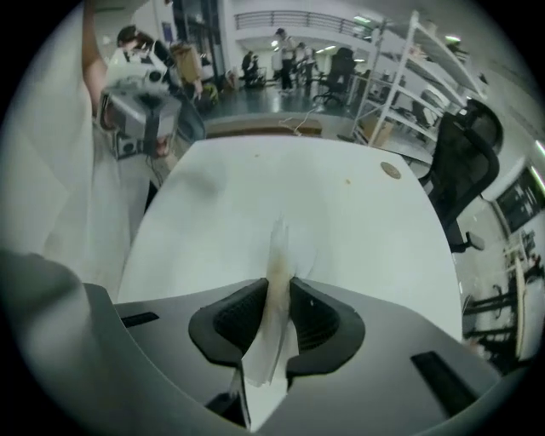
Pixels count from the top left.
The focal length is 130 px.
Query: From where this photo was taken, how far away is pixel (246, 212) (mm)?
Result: about 186 millimetres
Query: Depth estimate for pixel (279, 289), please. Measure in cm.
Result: about 10.4 centimetres
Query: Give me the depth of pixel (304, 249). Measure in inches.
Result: about 6.1 inches
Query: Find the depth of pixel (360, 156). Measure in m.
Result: about 0.253 metres
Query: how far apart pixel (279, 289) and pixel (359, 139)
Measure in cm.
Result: about 245.7 centimetres
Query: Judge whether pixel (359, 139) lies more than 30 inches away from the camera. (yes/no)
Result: yes
